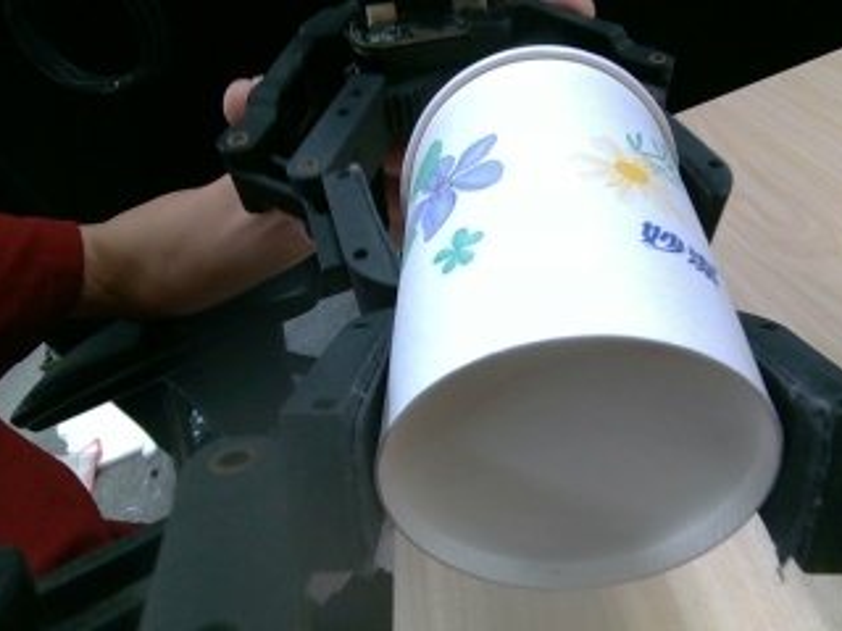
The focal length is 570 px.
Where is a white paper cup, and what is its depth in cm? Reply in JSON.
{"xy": [580, 461], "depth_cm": 6.8}
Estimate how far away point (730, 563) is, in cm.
20.2
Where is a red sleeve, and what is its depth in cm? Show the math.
Location: (17, 261)
Edge pixels: (17, 216), (17, 361)
Size in pixels = 361 - 216 = 145 px
Physical size ~ 9.5 cm
Depth = focal length * physical size / size in pixels = 570 * 9.5 / 145 = 37.3 cm
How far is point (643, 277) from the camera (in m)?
0.062
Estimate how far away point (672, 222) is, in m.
0.072
